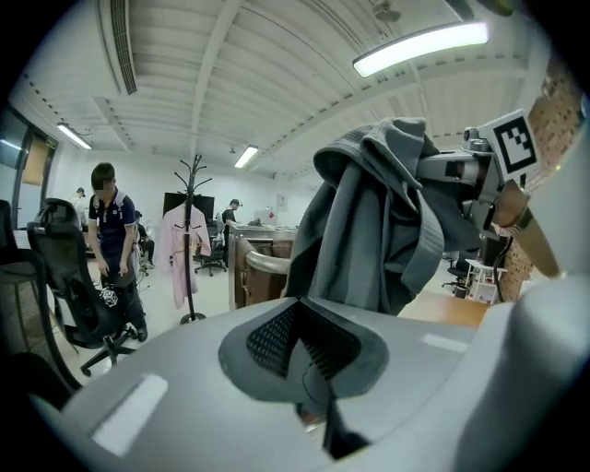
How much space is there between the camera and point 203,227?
1.306 metres

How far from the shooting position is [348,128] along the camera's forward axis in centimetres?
245.3

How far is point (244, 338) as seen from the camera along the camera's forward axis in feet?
0.191

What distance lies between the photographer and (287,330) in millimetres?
87
